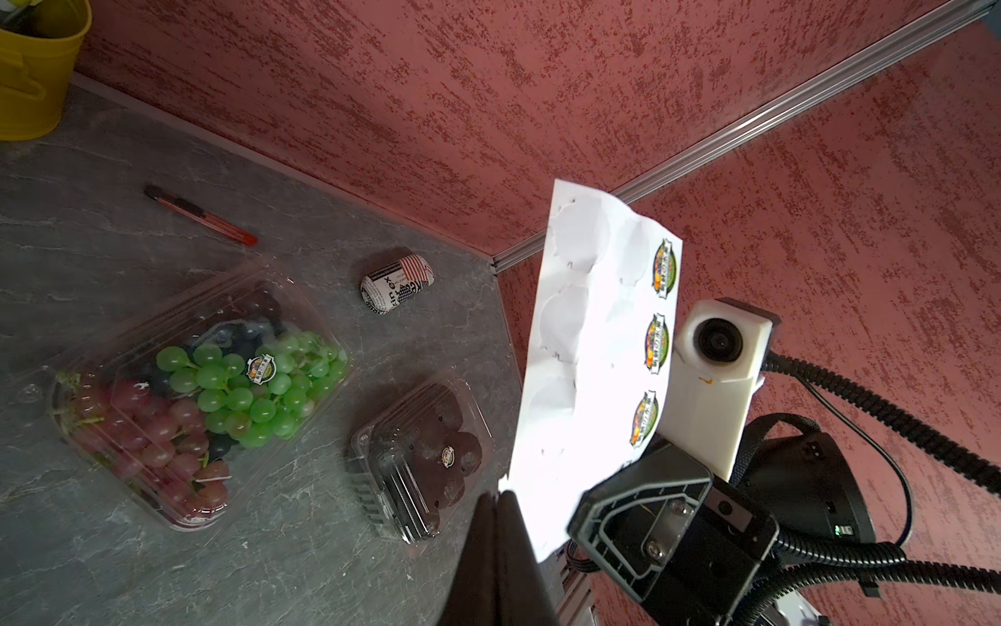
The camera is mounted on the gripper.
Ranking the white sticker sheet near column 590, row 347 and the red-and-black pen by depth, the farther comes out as the red-and-black pen.
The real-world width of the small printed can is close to 2.3 in.
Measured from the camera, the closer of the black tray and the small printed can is the black tray.
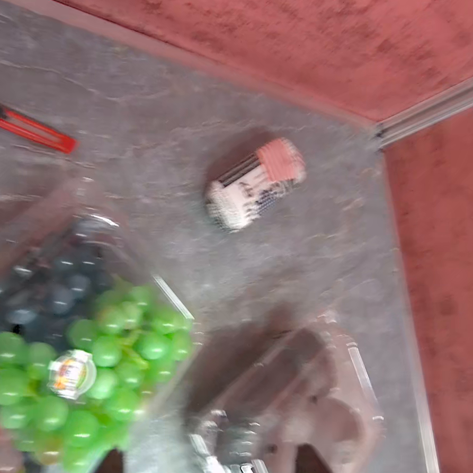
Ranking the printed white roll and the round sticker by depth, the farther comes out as the printed white roll.
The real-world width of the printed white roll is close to 2.2 in.
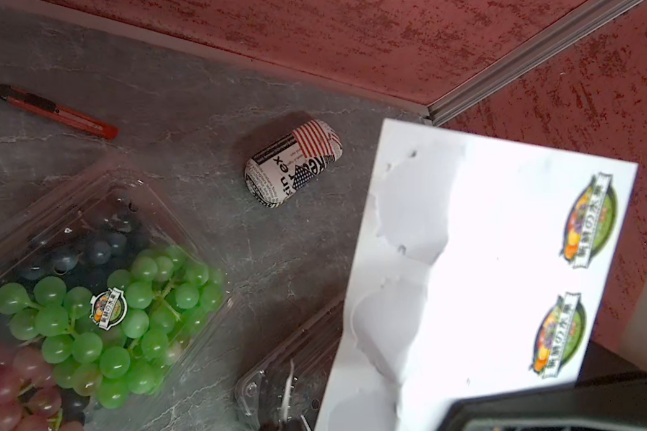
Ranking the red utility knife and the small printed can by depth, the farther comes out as the small printed can.
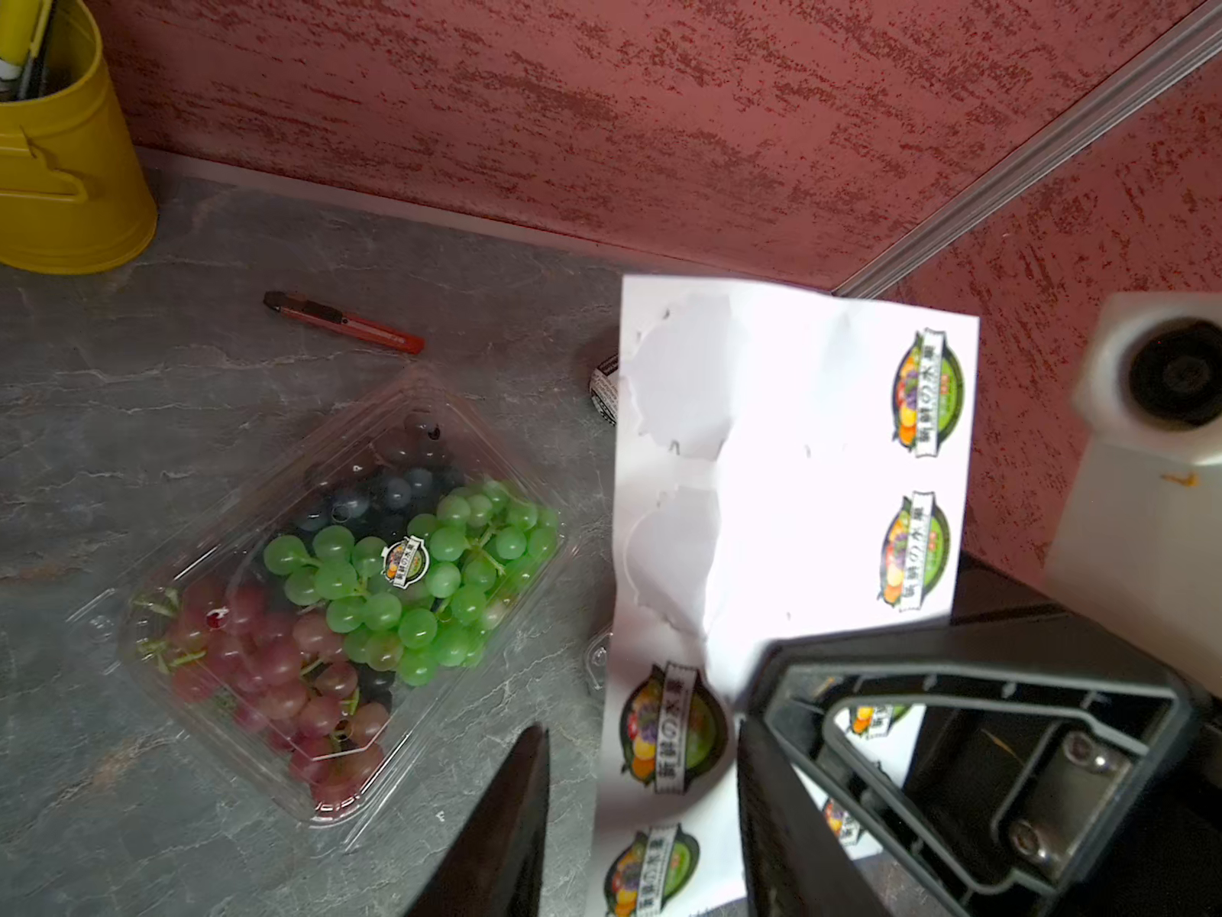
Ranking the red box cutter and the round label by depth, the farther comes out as the red box cutter.
